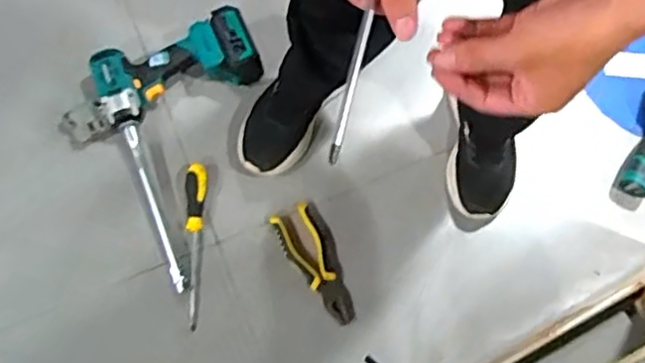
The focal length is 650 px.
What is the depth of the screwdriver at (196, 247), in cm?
99.2
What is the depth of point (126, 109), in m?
0.976
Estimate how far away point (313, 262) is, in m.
0.985
